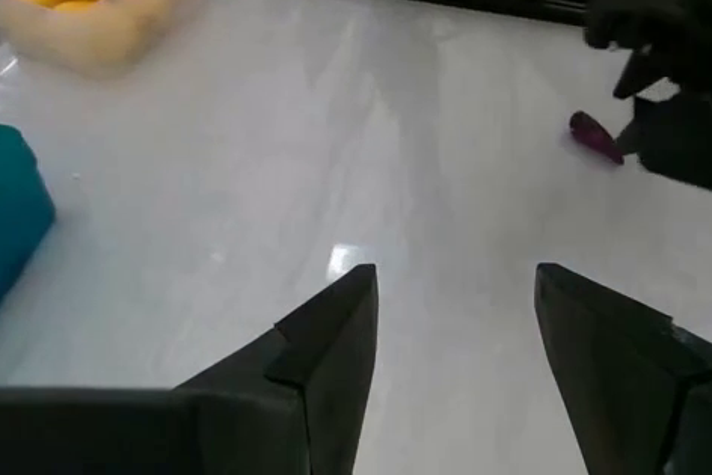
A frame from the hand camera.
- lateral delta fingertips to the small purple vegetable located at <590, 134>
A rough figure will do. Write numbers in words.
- Right: fourteen centimetres
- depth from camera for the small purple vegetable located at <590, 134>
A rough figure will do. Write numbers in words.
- Forty-two centimetres
